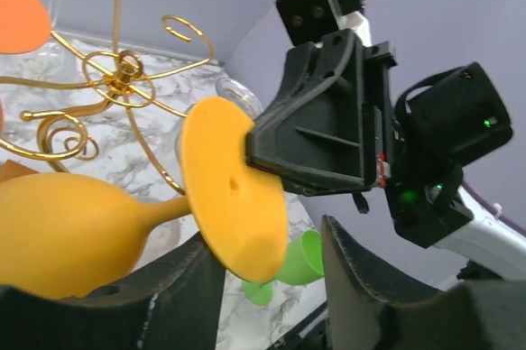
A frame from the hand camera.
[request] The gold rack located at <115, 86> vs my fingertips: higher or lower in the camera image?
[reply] Higher.
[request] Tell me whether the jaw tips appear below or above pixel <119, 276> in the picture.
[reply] Above.
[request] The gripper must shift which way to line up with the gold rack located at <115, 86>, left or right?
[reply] Left.
